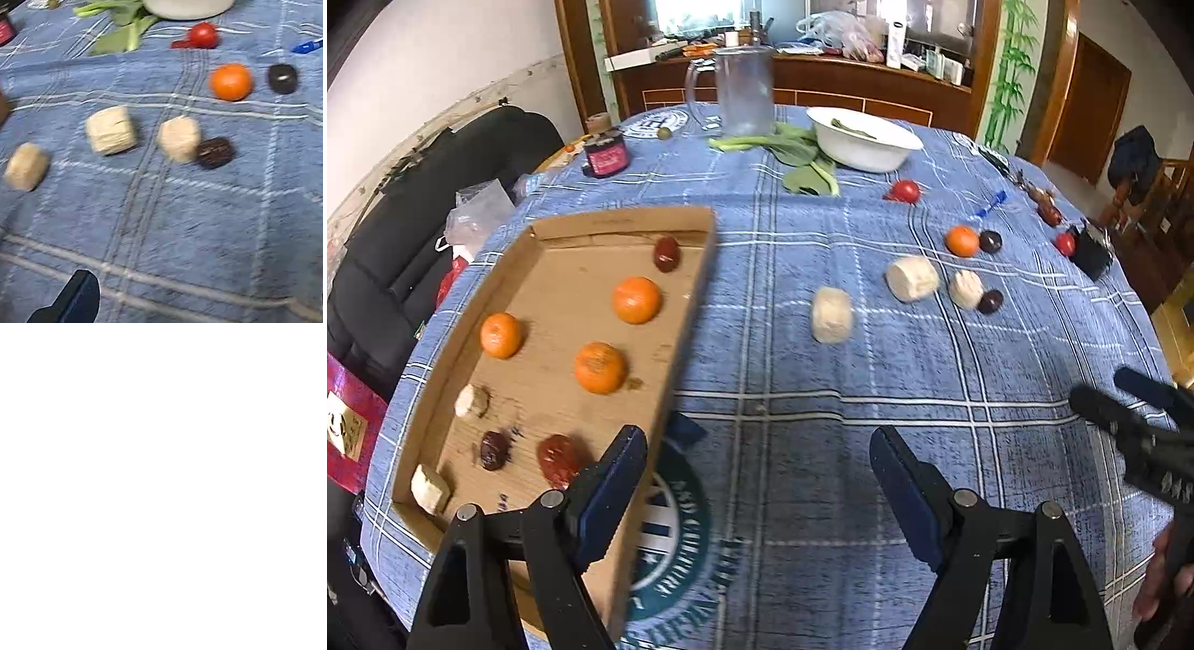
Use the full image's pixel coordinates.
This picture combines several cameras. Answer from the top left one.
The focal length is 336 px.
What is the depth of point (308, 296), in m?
0.16
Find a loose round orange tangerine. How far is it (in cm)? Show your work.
Location: (230, 81)
Opposite edges: (208, 82), (253, 82)
Size in the image = 253 − 208 = 45 px
Physical size ≈ 3.6 cm
Distance = focal length × physical size ÷ size in the image = 336 × 3.6 ÷ 45 = 26.9 cm
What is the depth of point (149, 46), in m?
0.34
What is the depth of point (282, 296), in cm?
16.5
